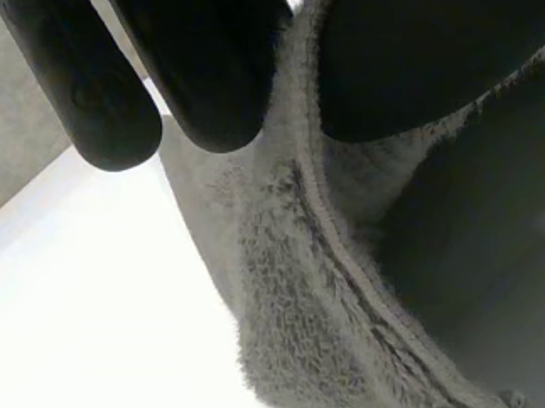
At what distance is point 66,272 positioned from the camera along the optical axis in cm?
41.5

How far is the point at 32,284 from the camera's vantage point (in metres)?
0.440

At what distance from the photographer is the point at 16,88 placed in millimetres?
640

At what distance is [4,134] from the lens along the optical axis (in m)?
0.653
